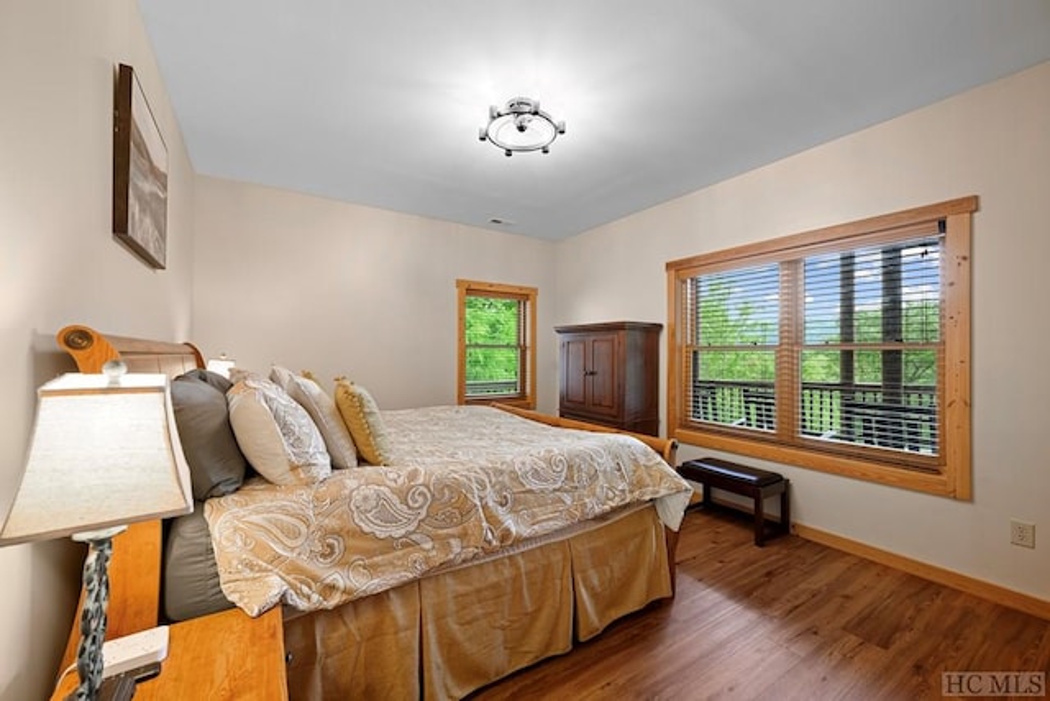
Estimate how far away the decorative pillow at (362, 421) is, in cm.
181.1
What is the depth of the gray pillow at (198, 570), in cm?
120.5
